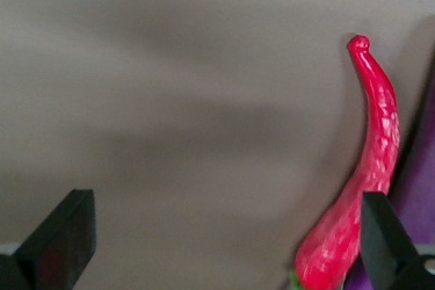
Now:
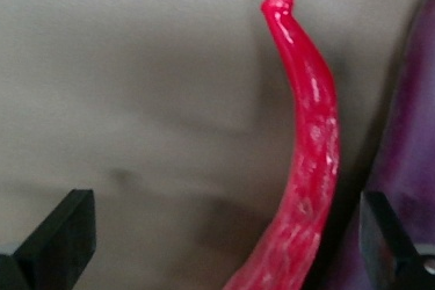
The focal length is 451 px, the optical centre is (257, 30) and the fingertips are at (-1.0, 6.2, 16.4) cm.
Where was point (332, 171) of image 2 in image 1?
[396, 145]
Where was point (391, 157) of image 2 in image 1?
[429, 134]
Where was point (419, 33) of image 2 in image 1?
out of view
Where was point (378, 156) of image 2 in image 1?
[419, 133]
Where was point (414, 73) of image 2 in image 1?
out of view
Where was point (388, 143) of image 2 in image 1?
[426, 125]
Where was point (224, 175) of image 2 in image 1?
[323, 148]
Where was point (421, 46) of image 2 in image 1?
out of view
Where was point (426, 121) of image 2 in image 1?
out of view
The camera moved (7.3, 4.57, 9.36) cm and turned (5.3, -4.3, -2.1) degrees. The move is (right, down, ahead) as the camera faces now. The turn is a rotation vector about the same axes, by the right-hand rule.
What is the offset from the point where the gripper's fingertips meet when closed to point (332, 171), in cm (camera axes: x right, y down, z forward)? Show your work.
In image 1: (396, 145)
Lens distortion: small
Without the rotation = (396, 145) rotated by (-5.3, 4.3, 2.1) degrees = (433, 200)
Shift in x = 433 - 332 = 101 px
Pixels from centre = 433 - 257 = 176 px
Depth = (focal length · move right - pixels from centre · move ahead) / shift = (451 · 7.3 - 176 · 9.36) / 101 = (3292.3 - 1647.36) / 101 = 1644.94 / 101 = 16.3 cm
Right of the camera = (x - centre x) · depth / focal length = (332 - 257) · 16.3 / 451 = 2.7 cm
Down from the camera = (y - centre y) · depth / focal length = (171 - 30) · 16.3 / 451 = 5.1 cm
From the fingertips = (right, down, depth) - fingertips = (2.7, 5.1, 16.3) - (-1.0, 6.2, 16.4) = (3.7, -1.1, -0.1) cm
Between the fingers? maybe
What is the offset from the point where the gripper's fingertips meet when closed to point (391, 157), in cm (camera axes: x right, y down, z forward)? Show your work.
In image 1: (429, 134)
Lens distortion: small
Without the rotation = (429, 134) rotated by (-5.3, 4.3, 2.1) degrees = (469, 191)
Shift in x = 469 - 391 = 78 px
Pixels from centre = 469 - 257 = 212 px
Depth = (focal length · move right - pixels from centre · move ahead) / shift = (451 · 7.3 - 212 · 9.36) / 78 = (3292.3 - 1984.32) / 78 = 1307.98 / 78 = 16.8 cm
Right of the camera = (x - centre x) · depth / focal length = (391 - 257) · 16.8 / 451 = 5.0 cm
Down from the camera = (y - centre y) · depth / focal length = (157 - 30) · 16.8 / 451 = 4.7 cm
From the fingertips = (right, down, depth) - fingertips = (5.0, 4.7, 16.8) - (-1.0, 6.2, 16.4) = (6.0, -1.5, 0.4) cm
Between the fingers? no
